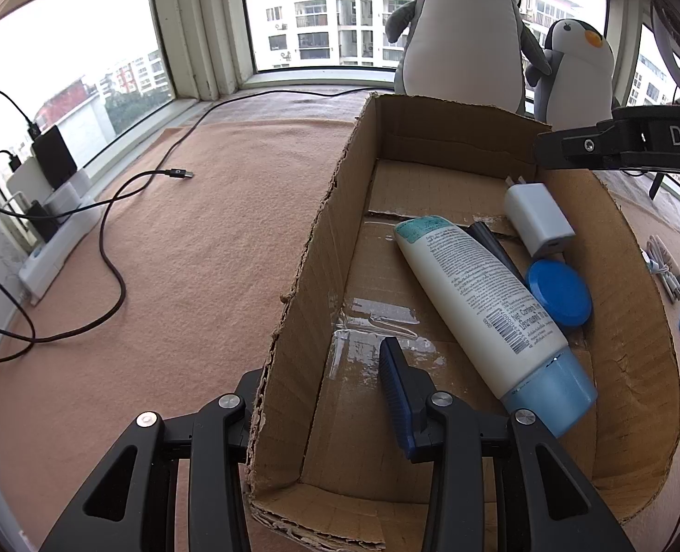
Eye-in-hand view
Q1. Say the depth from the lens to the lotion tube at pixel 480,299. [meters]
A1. About 0.113 m

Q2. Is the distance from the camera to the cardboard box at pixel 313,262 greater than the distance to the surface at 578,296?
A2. No

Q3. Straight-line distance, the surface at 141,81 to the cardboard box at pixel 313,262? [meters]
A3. About 0.488 m

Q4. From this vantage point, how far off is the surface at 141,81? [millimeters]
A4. About 297 mm

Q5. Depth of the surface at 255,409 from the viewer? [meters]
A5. About 0.064 m

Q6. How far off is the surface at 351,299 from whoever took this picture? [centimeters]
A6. About 15.0 cm

